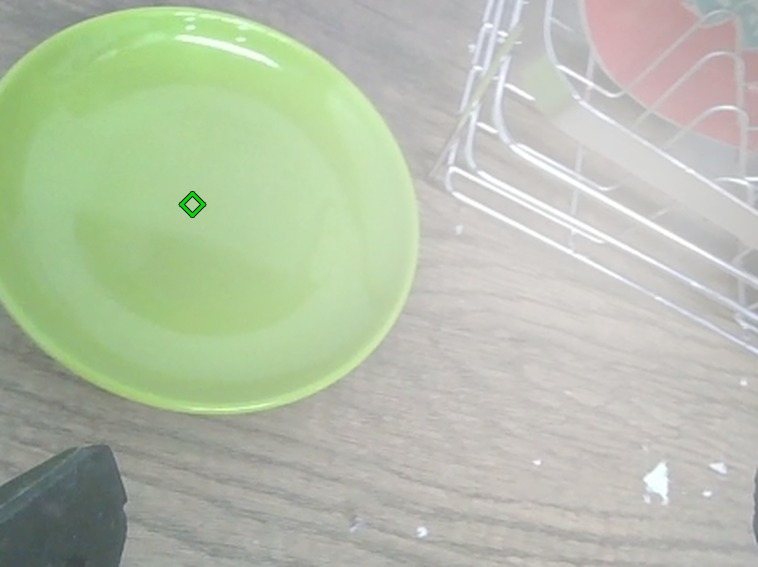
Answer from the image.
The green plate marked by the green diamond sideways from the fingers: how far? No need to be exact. left: 9 cm
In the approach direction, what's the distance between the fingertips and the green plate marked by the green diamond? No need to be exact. 16 cm
